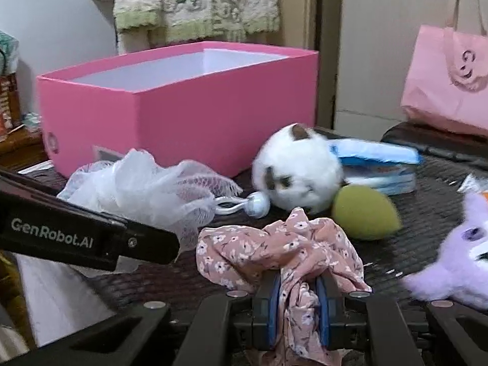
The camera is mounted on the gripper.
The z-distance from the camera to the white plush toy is 28.5 cm.
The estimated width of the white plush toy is 6.9 cm.
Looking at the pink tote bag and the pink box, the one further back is the pink tote bag.
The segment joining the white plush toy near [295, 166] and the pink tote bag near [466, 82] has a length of 77.0 cm.
